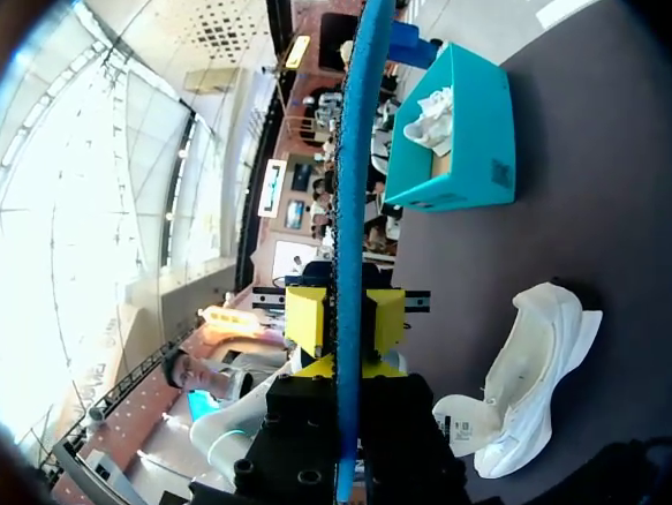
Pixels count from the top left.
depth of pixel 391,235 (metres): 2.47
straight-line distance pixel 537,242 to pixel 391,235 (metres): 2.22
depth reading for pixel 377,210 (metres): 2.27
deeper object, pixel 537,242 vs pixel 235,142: pixel 235,142
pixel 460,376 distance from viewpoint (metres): 0.39
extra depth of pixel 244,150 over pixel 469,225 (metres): 5.98
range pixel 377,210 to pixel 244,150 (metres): 5.85
